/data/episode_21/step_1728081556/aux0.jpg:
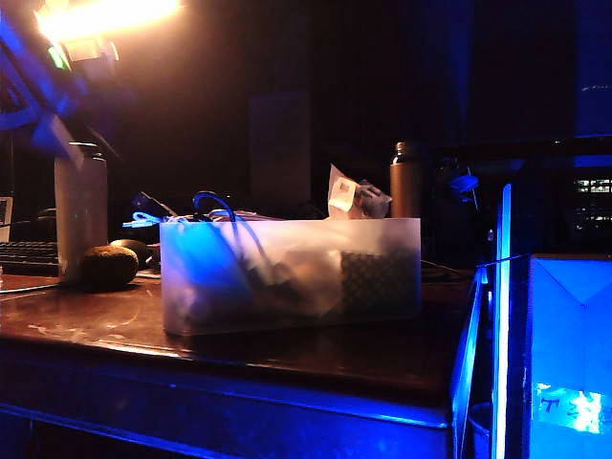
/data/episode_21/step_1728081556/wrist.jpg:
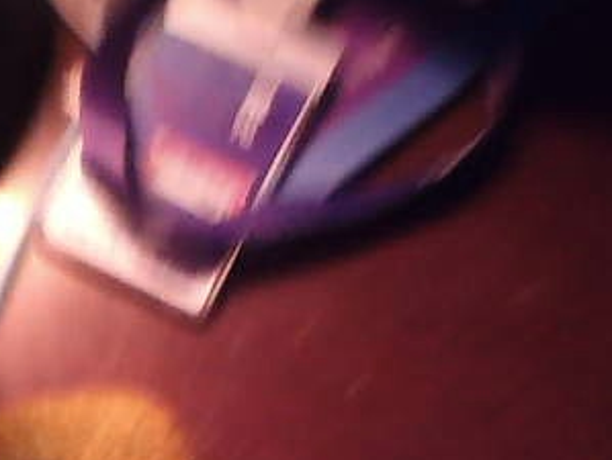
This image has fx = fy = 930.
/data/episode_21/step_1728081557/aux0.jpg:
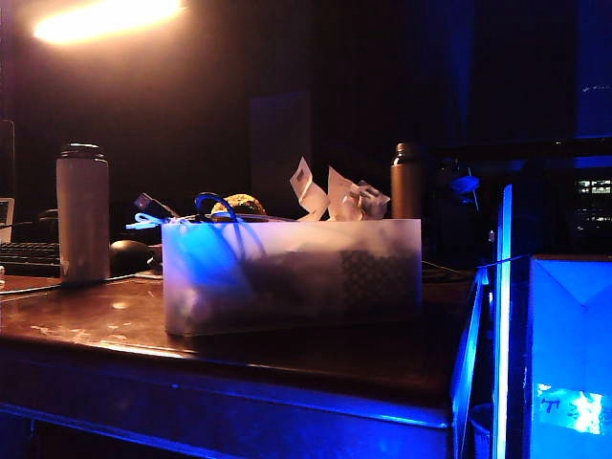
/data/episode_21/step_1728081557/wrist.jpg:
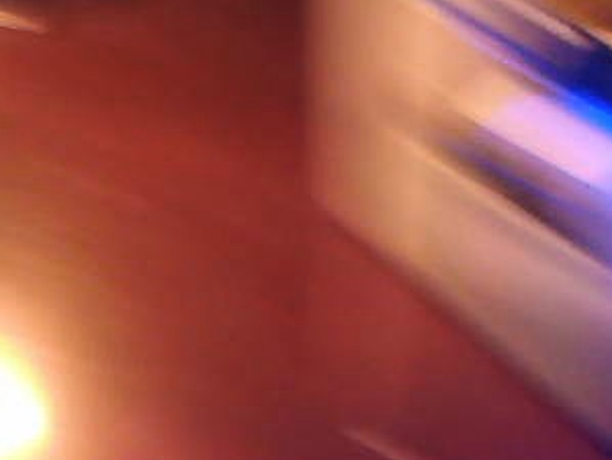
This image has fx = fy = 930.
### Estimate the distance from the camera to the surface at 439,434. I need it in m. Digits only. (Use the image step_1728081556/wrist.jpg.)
0.274

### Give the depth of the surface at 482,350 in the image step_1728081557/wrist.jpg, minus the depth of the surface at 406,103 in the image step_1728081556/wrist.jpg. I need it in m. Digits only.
-0.070

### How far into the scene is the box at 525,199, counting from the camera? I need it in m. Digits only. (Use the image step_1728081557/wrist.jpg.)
0.214

